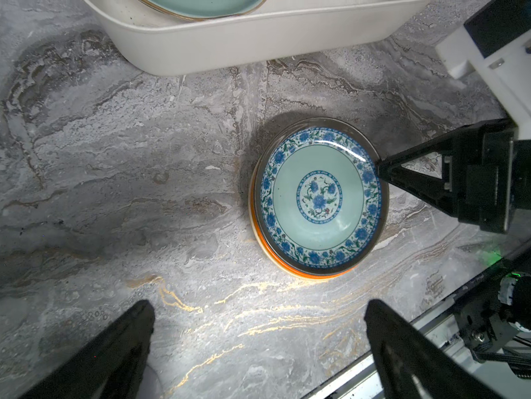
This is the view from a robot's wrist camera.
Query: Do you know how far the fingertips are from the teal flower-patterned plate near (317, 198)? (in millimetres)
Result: 171 millimetres
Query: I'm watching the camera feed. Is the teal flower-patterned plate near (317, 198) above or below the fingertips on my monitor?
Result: above
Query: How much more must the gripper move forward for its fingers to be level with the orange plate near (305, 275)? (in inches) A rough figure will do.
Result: 4 inches
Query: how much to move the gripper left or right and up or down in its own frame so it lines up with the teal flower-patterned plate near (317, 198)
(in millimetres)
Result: right by 65 millimetres; down by 34 millimetres
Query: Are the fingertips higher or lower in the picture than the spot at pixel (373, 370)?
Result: higher
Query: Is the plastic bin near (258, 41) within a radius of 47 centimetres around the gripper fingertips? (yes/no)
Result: yes
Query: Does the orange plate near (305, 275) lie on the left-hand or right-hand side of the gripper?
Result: right
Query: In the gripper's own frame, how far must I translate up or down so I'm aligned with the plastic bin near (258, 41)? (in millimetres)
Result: up by 108 millimetres
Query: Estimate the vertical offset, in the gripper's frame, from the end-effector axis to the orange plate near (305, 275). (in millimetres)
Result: down by 87 millimetres
